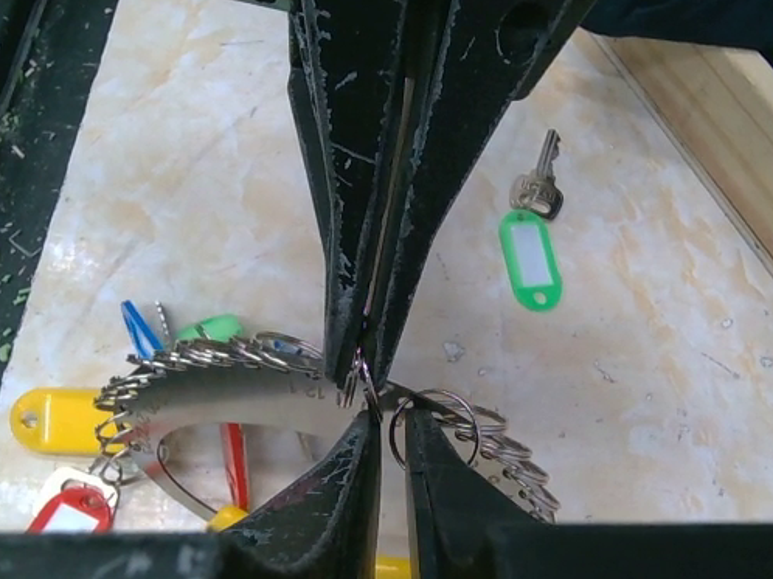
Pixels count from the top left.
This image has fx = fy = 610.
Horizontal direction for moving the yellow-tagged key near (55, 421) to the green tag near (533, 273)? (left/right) right
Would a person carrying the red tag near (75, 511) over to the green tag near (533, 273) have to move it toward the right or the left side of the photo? right
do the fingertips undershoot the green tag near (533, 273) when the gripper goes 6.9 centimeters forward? yes
